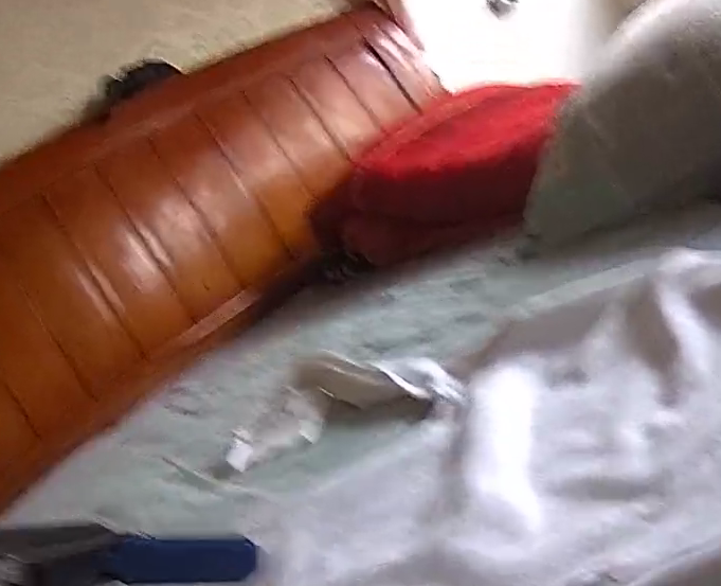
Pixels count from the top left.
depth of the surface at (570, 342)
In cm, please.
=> 48.1 centimetres
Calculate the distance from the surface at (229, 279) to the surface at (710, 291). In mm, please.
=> 1244 millimetres
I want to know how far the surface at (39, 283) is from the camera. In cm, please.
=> 137.8 centimetres
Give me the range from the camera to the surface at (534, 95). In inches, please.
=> 54.4 inches
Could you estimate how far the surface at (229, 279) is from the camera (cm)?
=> 156.0 centimetres
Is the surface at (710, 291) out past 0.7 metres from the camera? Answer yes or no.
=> no
